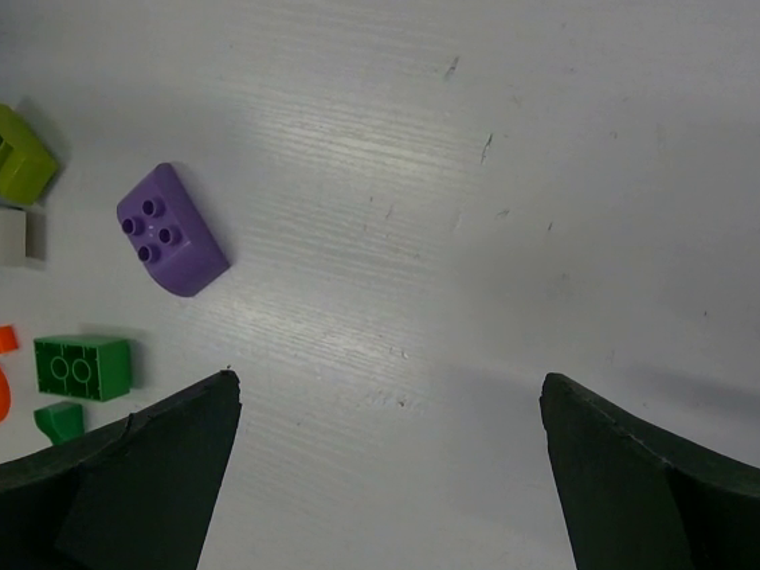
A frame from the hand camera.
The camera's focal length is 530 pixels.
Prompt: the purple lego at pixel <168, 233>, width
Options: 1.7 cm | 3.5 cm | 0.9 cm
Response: 3.5 cm

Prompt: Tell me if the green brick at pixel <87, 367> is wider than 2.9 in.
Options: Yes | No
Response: No

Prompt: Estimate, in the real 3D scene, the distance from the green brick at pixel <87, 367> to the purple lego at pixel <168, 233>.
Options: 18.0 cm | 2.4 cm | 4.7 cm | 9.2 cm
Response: 9.2 cm

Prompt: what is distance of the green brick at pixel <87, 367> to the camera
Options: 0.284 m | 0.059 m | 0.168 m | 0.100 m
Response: 0.284 m

